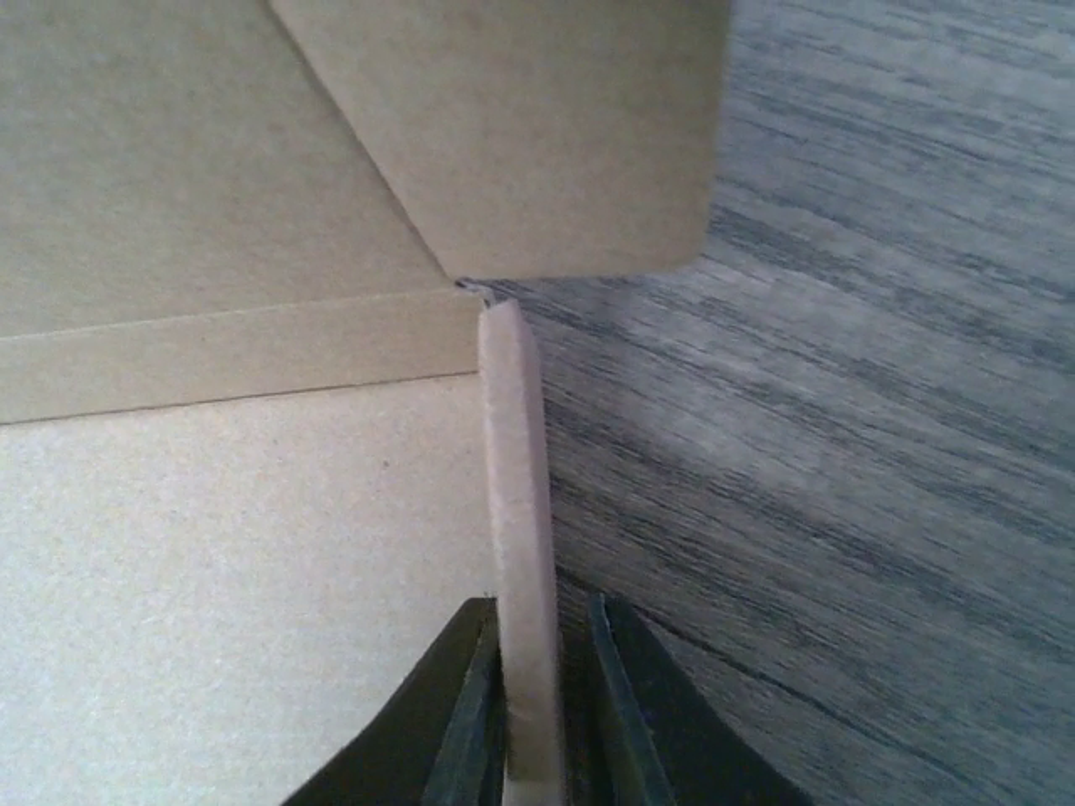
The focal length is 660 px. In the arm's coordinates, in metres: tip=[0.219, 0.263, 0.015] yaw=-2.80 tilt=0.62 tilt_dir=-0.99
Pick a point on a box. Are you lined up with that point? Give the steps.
Box: pixel (274, 432)
Spot straight below the gripper: (545, 639)
Offset right in the image ≈ -0.046 m
Offset up in the image ≈ 0.031 m
Image right, in the arm's axes = (cos(yaw), sin(yaw)) = (cos(-2.80), sin(-2.80)) = (-0.942, -0.335)
Image up, in the arm's axes = (-sin(yaw), cos(yaw)) = (0.335, -0.942)
Move = offset right · image right + offset up · image up = -0.046 · (-0.942, -0.335) + 0.031 · (0.335, -0.942) = (0.054, -0.014) m
New position = tip + move = (0.219, 0.263) + (0.054, -0.014) = (0.273, 0.249) m
Distance to move = √(0.054² + (-0.014)²) = 0.056 m
Lined up (within 0.02 m)? 0.056 ≥ 0.02, so no
